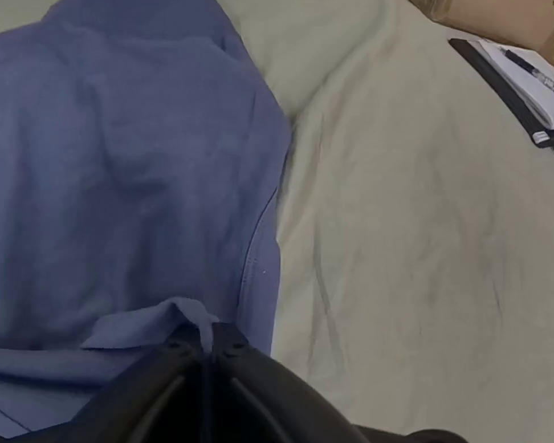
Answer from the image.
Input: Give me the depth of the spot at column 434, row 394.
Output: 0.148 m, roughly.
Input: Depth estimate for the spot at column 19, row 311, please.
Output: Close to 0.122 m.
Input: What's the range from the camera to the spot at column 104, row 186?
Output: Estimated at 0.160 m.
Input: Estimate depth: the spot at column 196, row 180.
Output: The camera is 0.170 m from the spot at column 196, row 180.
